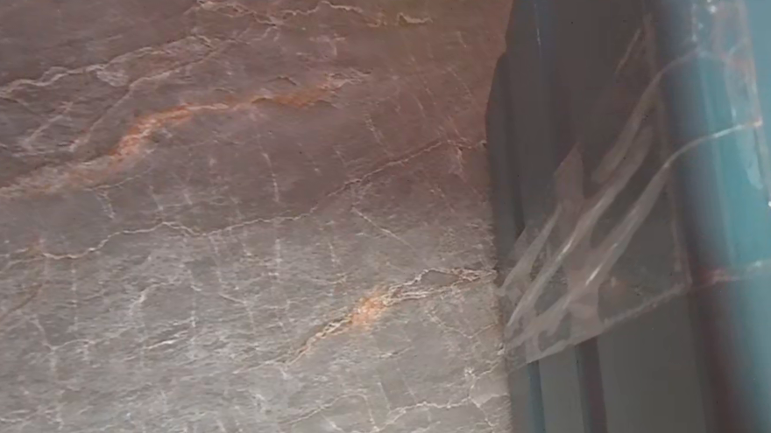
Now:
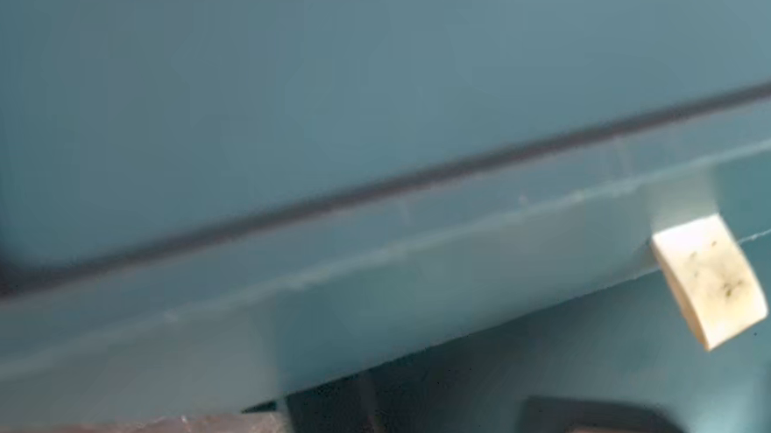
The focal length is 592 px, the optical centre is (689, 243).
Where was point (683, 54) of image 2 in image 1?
out of view
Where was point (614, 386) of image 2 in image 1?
out of view
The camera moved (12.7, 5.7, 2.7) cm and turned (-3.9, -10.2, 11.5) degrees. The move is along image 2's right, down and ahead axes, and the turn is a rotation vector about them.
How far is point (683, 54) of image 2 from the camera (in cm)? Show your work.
Match in image 1: out of view, so can't triangulate
Depth by eye ≈ 8.1 cm
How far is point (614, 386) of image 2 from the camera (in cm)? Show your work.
Match in image 1: out of view, so can't triangulate
Depth by eye ≈ 20.8 cm
